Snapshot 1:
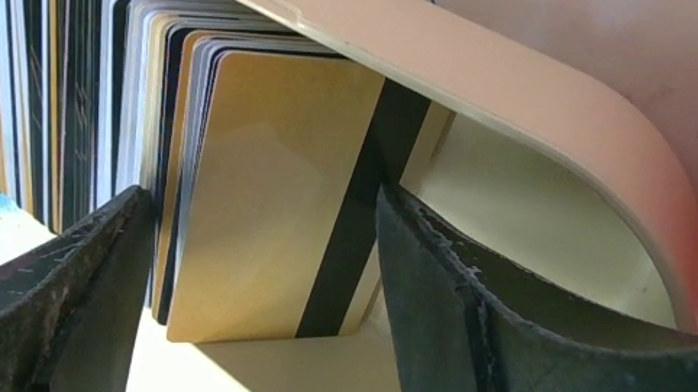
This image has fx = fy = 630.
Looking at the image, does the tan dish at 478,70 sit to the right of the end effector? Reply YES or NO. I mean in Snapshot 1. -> YES
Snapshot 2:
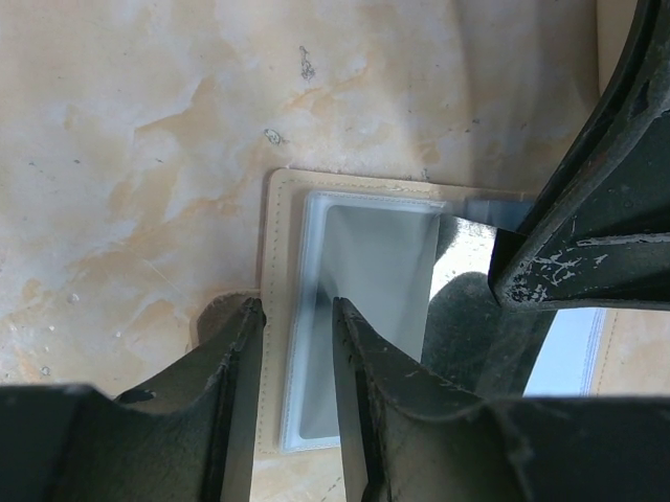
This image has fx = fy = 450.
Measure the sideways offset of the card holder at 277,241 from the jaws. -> 0.7 centimetres left
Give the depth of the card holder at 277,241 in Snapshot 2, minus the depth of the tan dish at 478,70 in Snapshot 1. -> 3.9 centimetres
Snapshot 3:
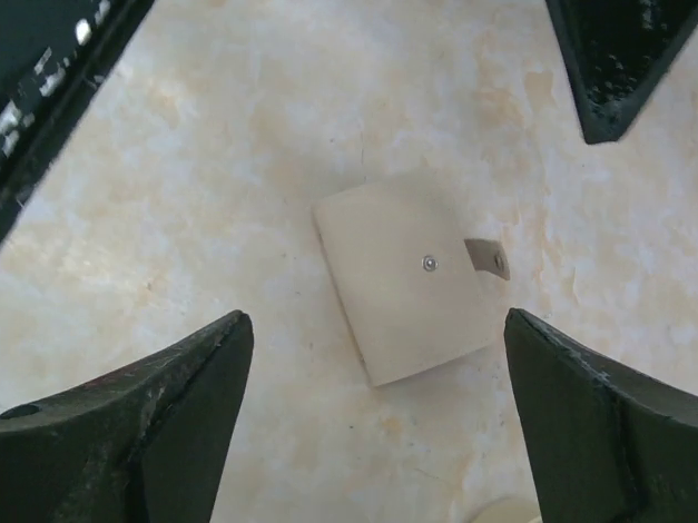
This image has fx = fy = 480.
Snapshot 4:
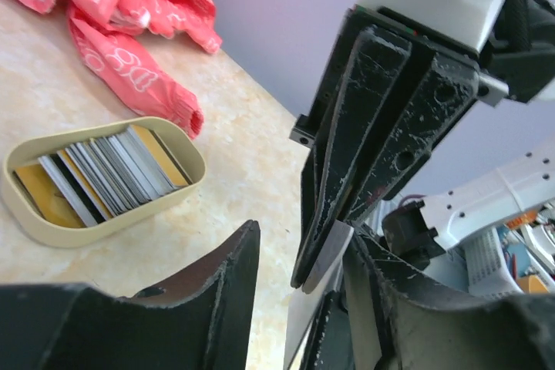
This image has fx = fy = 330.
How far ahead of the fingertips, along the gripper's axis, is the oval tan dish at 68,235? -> about 6.3 centimetres
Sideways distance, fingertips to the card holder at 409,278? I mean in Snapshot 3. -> 1.5 centimetres right
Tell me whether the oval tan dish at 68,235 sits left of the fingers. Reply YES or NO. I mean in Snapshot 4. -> YES
